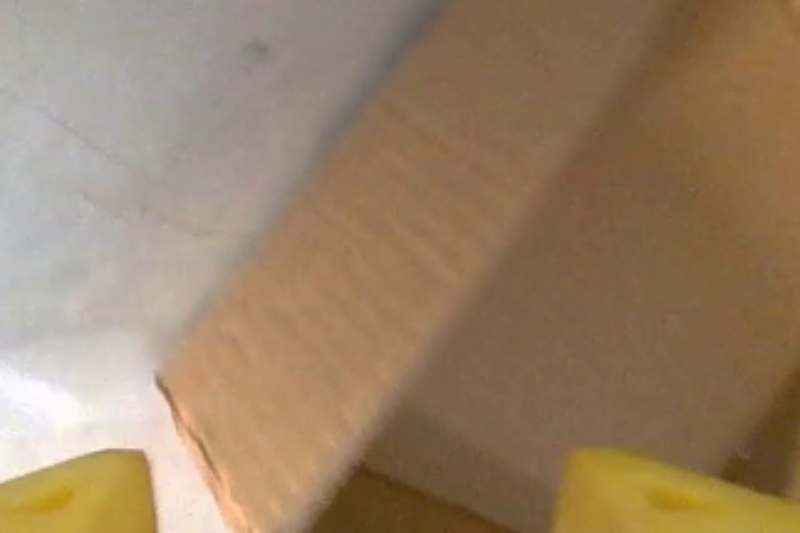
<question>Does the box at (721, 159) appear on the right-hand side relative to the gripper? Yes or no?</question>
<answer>yes</answer>
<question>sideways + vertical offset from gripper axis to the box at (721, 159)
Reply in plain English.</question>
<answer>The alignment correction needed for the box at (721, 159) in the gripper's frame is 8.8 cm right and 3.4 cm down.</answer>
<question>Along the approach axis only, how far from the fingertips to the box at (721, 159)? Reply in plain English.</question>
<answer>Along where the gripper points, the separation between its tips and the box at (721, 159) is 13.6 cm.</answer>
